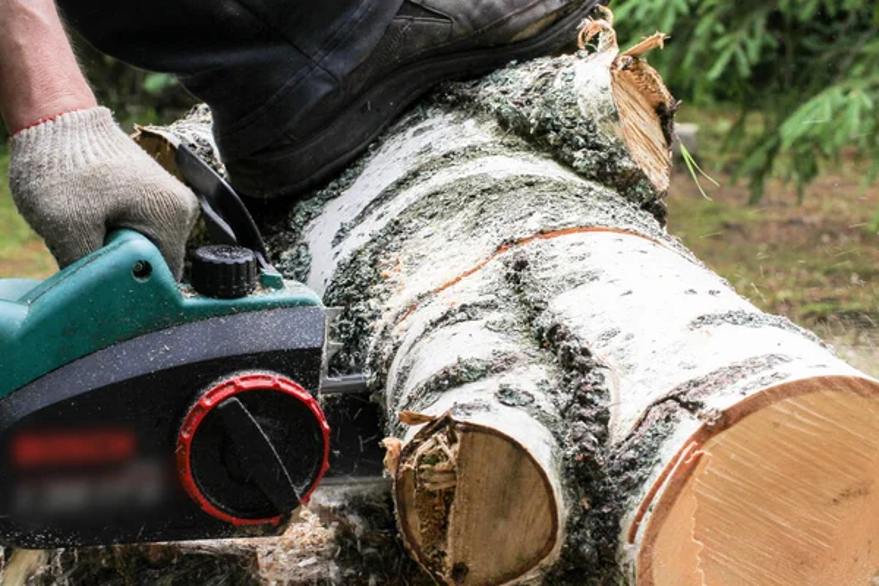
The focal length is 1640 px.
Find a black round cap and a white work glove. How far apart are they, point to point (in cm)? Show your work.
Black round cap: pixel (224, 271), depth ≈ 91.4 cm
White work glove: pixel (95, 188), depth ≈ 92.4 cm
Offset in the image plane ≈ 8.8 cm
Depth offset = 92.4 − 91.4 = 1.0 cm
Straight-line distance = √(offset in the image plane² + depth offset²) = √(8.8² + 1.0²) = 8.9 cm
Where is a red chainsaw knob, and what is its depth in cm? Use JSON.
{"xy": [252, 449], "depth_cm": 90.2}
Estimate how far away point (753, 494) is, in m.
0.794
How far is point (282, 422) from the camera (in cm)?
91.8
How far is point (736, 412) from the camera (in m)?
0.785
